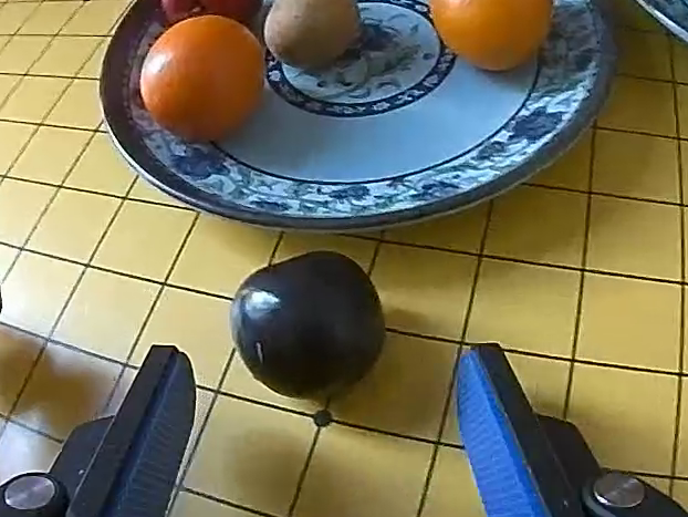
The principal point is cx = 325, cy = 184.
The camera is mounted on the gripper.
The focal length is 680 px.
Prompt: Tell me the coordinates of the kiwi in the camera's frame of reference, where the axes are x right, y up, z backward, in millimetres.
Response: (-5, 45, -179)

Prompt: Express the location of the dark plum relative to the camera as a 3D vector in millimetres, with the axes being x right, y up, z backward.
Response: (-4, -25, -121)

